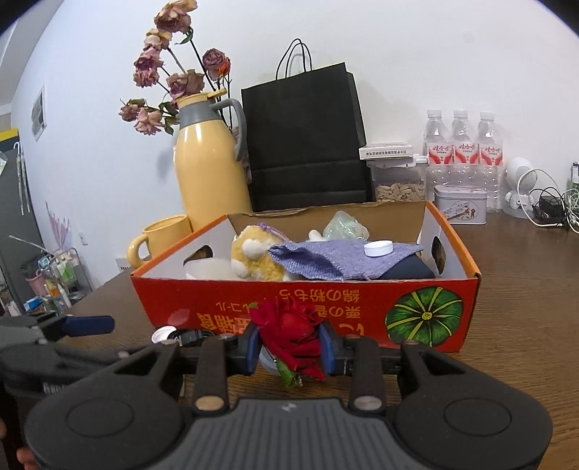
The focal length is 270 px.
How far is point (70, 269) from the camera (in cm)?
128.3
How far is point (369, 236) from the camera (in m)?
0.392
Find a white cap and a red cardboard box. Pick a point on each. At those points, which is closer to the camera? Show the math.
White cap: at (377, 248), depth: about 25.5 cm
Red cardboard box: at (217, 300), depth: about 22.4 cm
Compare the depths: 22.4 < 25.5
Answer: red cardboard box
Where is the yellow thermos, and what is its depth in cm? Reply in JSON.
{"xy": [210, 174], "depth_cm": 46.7}
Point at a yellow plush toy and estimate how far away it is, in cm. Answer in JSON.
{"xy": [253, 259], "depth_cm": 25.7}
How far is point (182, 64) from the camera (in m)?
0.620
